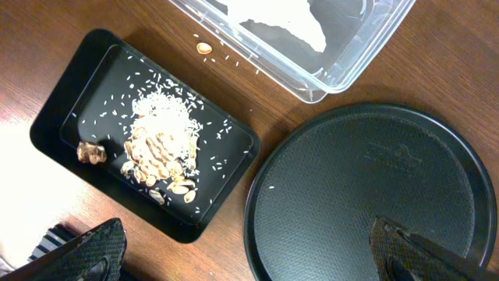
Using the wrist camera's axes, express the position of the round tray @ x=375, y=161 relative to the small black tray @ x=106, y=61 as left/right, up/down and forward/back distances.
15.6 inches right / 5.7 inches down / 0.5 inches forward

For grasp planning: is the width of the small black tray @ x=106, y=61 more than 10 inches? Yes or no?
no

